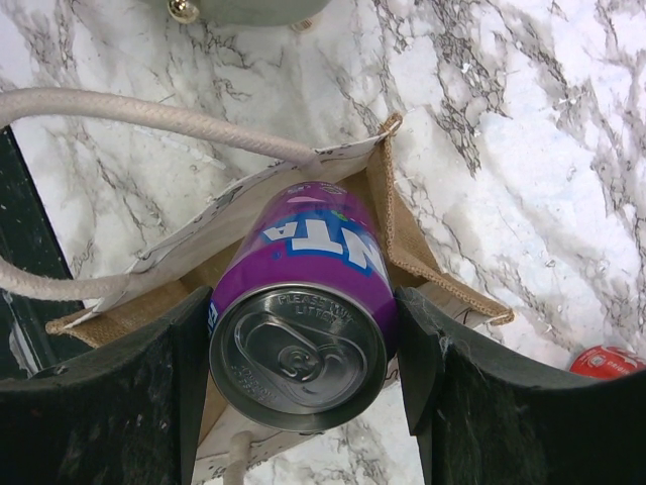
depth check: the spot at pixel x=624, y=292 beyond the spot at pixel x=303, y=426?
yes
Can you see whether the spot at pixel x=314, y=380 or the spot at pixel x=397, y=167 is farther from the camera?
Of the spot at pixel x=314, y=380 and the spot at pixel x=397, y=167, the one farther from the camera is the spot at pixel x=397, y=167.
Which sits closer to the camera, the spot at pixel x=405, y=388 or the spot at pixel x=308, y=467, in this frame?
When the spot at pixel x=405, y=388 and the spot at pixel x=308, y=467 are compared by distance to the camera, the closer is the spot at pixel x=405, y=388.
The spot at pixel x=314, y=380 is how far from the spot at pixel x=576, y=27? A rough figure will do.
The straight-line distance between the spot at pixel x=576, y=27 and the spot at pixel x=314, y=380 is 0.37 metres.
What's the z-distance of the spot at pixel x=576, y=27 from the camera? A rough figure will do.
From the viewpoint of this photo, the spot at pixel x=576, y=27 is 0.33 metres away.
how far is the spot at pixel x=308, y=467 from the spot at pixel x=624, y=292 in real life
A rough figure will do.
The real-world distance between the spot at pixel x=624, y=292 and the spot at pixel x=308, y=467 is approximately 0.33 metres.
